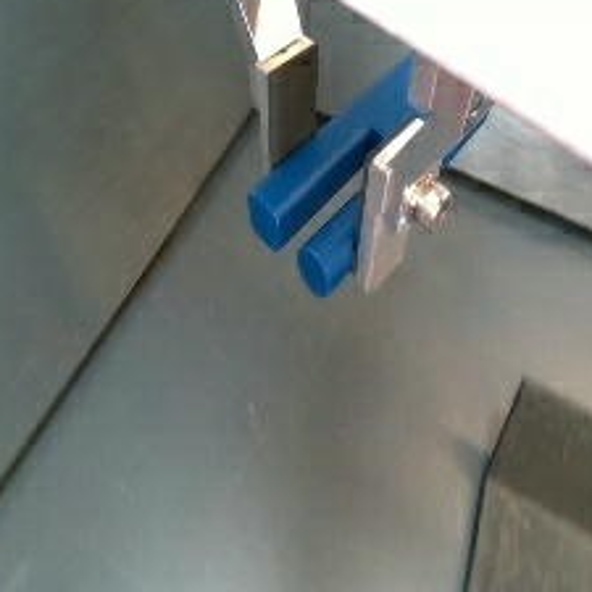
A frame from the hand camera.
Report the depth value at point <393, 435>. approx. 21.2 cm
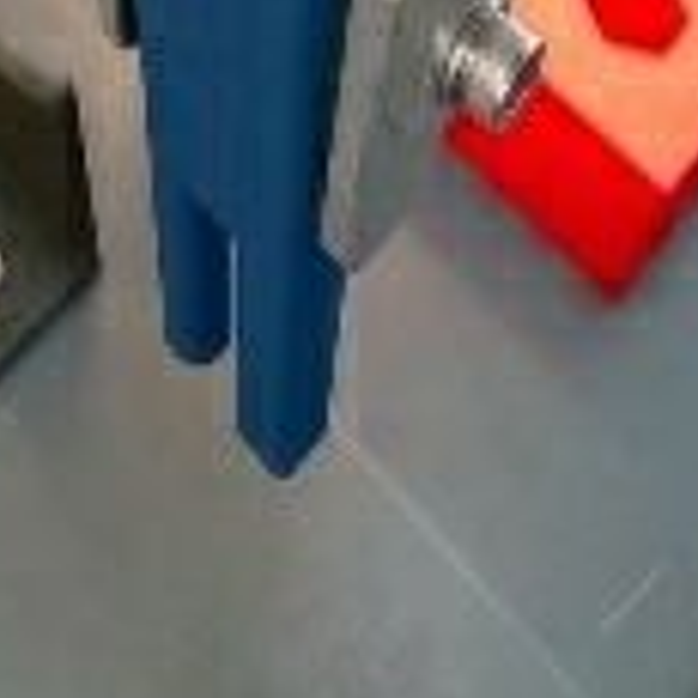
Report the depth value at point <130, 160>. approx. 35.1 cm
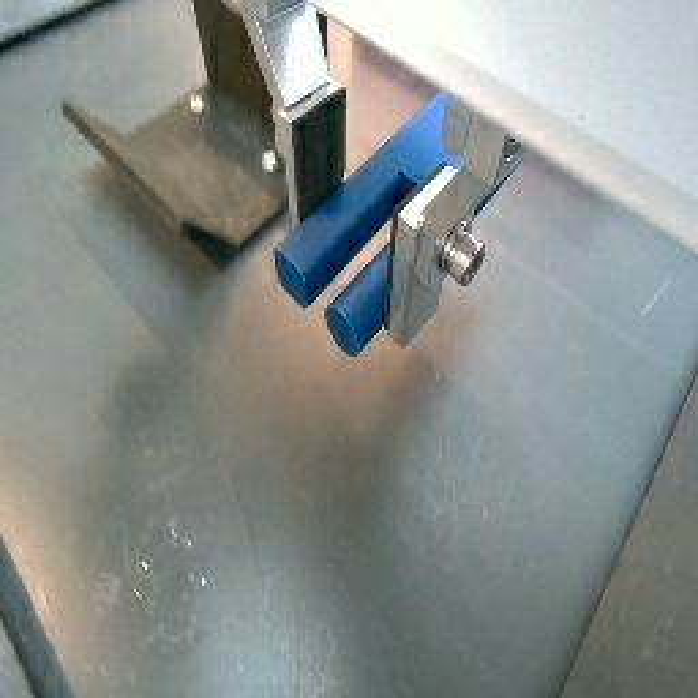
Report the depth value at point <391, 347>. approx. 20.9 cm
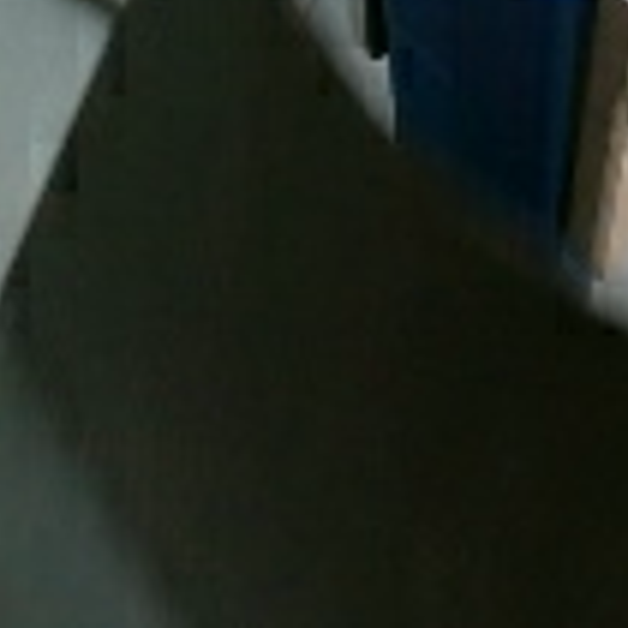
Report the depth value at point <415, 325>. approx. 11.1 cm
